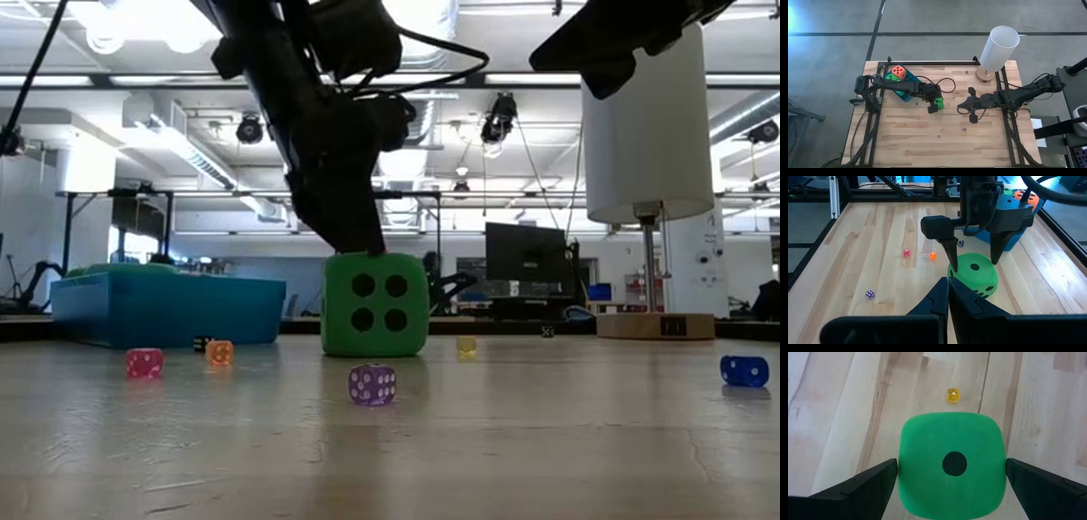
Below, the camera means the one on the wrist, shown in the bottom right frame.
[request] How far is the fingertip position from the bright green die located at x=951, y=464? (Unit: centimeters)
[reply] Roughly 0.6 centimeters
